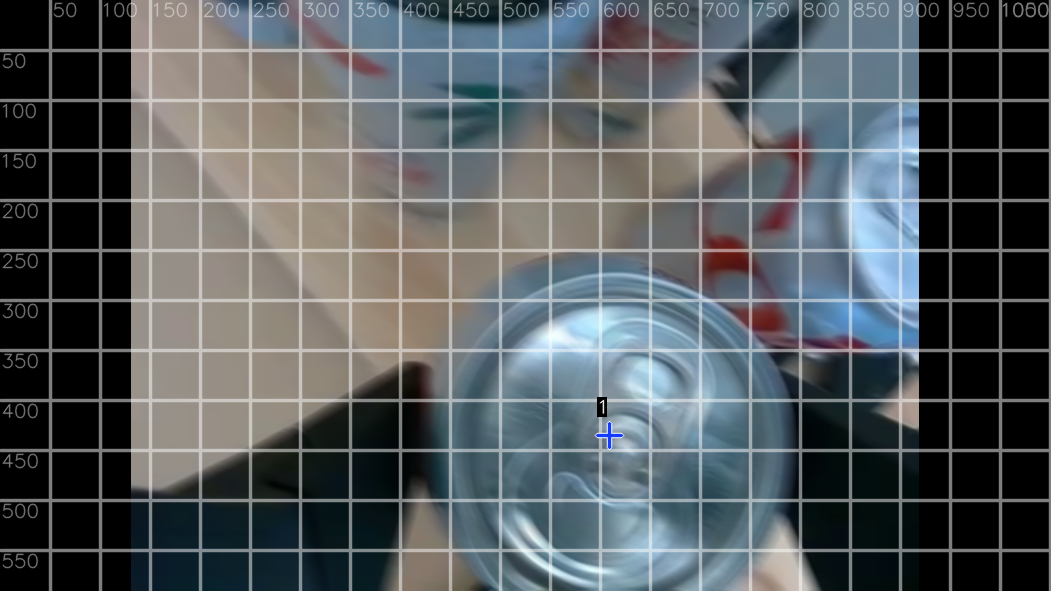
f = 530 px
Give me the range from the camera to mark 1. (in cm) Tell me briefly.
I'd say 8.3 cm.
